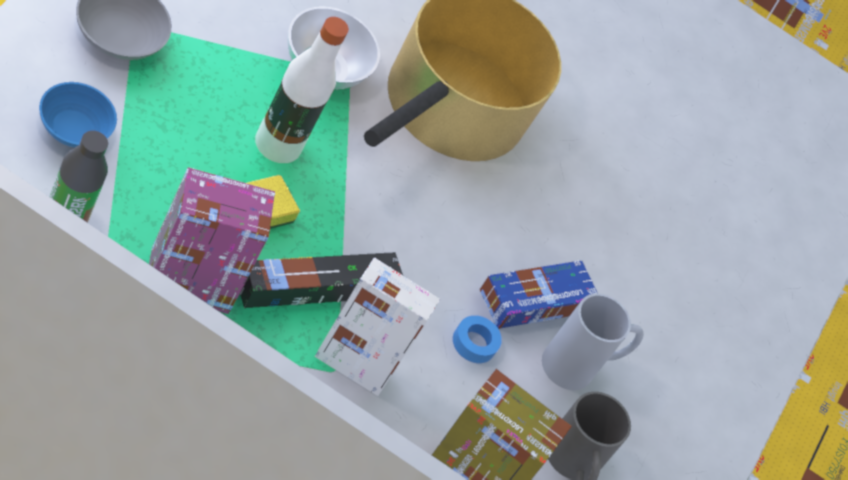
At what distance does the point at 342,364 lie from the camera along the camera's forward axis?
2500mm

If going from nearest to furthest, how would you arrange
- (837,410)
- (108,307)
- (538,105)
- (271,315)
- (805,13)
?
(108,307)
(271,315)
(538,105)
(837,410)
(805,13)

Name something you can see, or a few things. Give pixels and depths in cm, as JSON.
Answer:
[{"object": "mug", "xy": [589, 341], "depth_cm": 254.0}]

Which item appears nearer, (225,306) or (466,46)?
(225,306)

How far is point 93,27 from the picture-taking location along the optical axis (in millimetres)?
2672

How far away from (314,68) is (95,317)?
0.735 metres

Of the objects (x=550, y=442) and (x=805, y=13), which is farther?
(x=805, y=13)

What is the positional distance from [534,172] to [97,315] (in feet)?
3.410

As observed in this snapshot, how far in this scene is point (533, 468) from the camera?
237.4 cm

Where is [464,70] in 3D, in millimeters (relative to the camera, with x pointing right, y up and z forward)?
(54, 225, 2855)

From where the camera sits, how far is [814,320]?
2.827m

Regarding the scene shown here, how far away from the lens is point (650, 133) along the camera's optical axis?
9.568 ft

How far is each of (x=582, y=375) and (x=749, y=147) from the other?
21.29 inches

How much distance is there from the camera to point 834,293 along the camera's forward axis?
112.88 inches

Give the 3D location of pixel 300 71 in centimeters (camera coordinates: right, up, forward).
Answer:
(-14.6, 19.9, 254.5)

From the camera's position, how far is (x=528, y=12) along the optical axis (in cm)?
280.1

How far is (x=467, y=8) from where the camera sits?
2.819 metres

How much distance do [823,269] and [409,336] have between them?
0.728m
